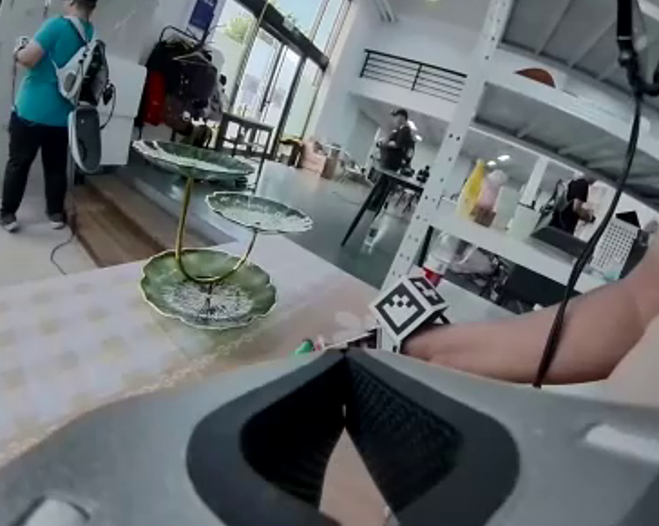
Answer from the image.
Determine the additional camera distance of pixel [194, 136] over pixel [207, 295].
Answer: 267.1 cm
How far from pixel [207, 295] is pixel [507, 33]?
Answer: 148.6 cm
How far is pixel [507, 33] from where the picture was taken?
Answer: 79.6 cm
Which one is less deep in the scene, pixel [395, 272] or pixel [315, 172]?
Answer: pixel [395, 272]
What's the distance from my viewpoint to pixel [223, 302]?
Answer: 50.2 cm
